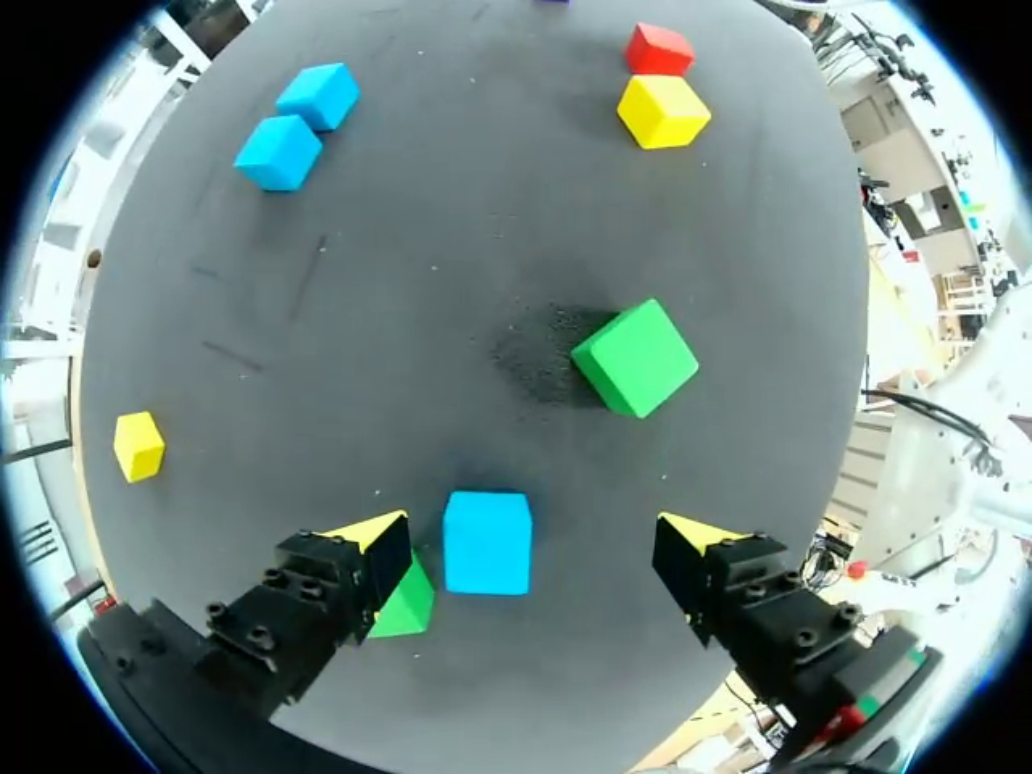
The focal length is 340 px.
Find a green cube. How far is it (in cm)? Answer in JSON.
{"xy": [636, 362], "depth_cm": 10.5}
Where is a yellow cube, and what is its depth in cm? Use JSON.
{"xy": [668, 116], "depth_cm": 10.3}
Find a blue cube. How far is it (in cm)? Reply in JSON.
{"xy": [489, 528], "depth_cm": 10.4}
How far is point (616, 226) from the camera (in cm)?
13.2
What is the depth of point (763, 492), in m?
0.147
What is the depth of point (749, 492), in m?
0.146
